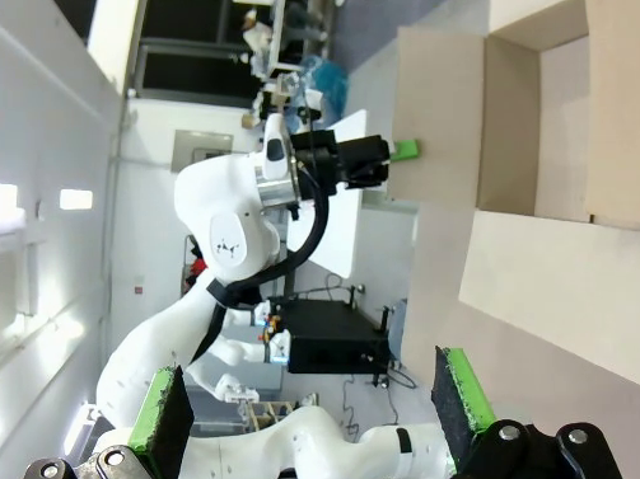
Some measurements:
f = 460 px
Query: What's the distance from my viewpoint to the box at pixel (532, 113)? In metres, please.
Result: 0.596 m.
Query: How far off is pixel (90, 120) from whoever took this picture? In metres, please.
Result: 3.643 m.
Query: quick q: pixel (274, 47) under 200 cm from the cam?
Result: No.
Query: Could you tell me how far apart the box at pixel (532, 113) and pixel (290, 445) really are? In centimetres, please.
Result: 68.0 cm.
